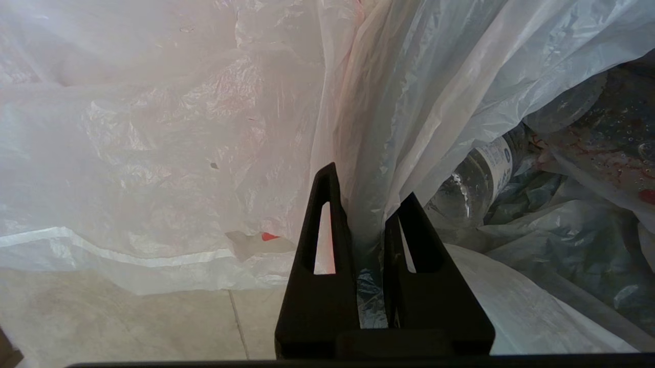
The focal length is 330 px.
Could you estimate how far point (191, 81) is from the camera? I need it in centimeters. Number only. 24.5
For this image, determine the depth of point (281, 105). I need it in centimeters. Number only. 25.1
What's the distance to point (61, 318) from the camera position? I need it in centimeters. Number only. 44.6
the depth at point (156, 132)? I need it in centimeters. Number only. 25.5
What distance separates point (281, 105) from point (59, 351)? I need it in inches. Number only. 19.2
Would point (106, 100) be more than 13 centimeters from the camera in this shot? yes
